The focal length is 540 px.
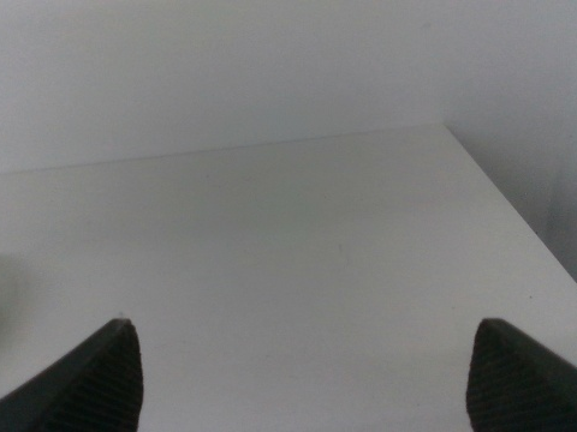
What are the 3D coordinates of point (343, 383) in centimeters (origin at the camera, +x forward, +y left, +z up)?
(33.4, -3.3, -10.2)

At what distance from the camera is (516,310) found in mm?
379

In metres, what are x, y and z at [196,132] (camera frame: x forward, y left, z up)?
(0.637, 0.108, 0.098)

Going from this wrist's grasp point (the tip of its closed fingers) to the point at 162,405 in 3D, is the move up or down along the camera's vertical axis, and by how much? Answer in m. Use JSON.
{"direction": "down", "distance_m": 0.082}

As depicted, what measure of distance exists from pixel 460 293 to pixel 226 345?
17.2cm

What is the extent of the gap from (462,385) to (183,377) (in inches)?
6.68

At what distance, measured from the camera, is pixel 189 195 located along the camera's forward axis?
0.553 m

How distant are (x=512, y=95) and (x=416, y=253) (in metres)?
0.308

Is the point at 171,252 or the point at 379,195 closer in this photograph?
the point at 171,252

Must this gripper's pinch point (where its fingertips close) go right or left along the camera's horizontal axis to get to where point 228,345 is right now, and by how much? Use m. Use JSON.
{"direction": "left", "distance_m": 0.044}

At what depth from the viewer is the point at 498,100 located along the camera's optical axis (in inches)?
25.30

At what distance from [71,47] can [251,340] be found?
0.395m

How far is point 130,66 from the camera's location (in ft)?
1.942

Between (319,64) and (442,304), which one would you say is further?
(319,64)

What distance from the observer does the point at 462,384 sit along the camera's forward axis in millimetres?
325

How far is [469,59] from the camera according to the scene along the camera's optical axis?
2.017 feet

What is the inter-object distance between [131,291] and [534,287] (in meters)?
0.301

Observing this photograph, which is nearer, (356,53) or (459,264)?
(459,264)

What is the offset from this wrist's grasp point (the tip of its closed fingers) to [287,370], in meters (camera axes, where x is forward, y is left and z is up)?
(0.225, 0.004, -0.066)

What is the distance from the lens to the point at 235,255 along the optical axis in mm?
456

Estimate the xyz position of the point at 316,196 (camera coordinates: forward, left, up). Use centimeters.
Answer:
(53.1, -2.8, 1.9)

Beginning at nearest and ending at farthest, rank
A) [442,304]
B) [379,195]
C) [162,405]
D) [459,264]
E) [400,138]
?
[162,405]
[442,304]
[459,264]
[379,195]
[400,138]

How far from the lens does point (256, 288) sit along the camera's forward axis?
0.416 meters

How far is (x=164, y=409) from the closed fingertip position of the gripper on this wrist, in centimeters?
23.5

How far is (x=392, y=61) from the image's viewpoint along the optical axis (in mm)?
610

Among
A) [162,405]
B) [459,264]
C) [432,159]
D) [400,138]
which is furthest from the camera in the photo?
[400,138]

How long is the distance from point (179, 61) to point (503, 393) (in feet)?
1.815
